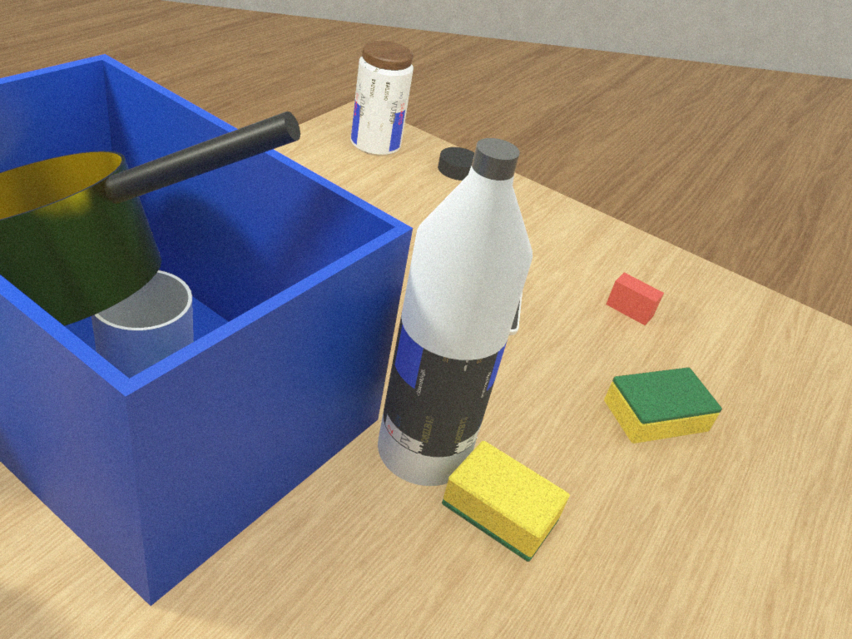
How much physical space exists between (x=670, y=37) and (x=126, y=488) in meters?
3.760

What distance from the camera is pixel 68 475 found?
0.545 meters

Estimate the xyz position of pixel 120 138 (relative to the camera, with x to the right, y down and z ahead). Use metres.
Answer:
(-0.307, -0.181, 0.776)

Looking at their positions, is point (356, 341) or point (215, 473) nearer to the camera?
point (215, 473)

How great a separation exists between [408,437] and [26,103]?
0.454m

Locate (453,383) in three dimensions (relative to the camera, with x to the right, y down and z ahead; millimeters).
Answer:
(22, 50, 606)

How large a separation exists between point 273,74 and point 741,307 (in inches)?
90.82

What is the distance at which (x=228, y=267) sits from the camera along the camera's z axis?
0.761 metres

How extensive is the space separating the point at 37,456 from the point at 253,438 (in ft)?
0.525

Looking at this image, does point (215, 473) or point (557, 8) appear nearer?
point (215, 473)

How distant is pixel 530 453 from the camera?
0.739 metres

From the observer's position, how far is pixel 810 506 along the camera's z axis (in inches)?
29.34

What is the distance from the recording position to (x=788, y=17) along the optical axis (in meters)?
3.700

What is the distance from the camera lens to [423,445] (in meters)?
0.655

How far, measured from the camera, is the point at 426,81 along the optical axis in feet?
10.051

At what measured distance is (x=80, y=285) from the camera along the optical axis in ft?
2.001

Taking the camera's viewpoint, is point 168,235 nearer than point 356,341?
No
